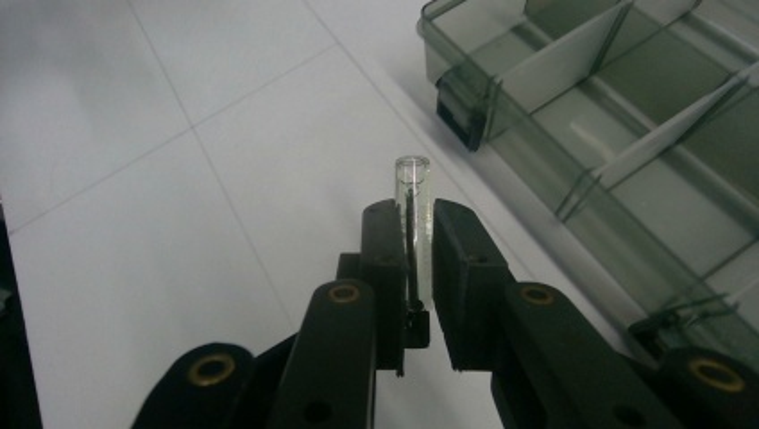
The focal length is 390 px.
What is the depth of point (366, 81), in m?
0.203
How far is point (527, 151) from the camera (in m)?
0.146
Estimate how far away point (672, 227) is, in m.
0.153
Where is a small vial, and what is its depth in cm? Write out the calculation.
Position in the image: (412, 165)
Edge pixels: (410, 156), (422, 305)
Apparent size = √((422 − 410)² + (305 − 156)²) = 149 px
Real size ≈ 3.5 cm
Distance from the camera = focal length × real size / apparent size = 390 × 3.5 / 149 = 9.2 cm
